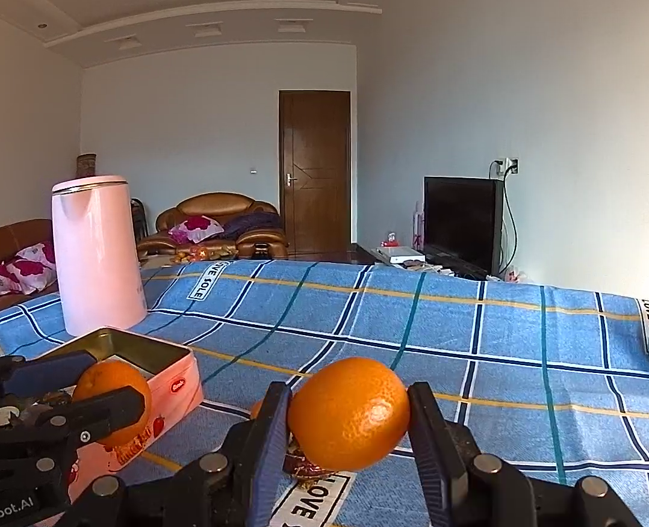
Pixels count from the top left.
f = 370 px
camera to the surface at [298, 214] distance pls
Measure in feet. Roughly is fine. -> roughly 15 feet
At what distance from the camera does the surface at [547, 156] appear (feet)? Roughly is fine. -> roughly 4 feet
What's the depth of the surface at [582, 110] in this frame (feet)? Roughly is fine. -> roughly 4 feet
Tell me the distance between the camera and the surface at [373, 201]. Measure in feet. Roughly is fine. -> roughly 13 feet
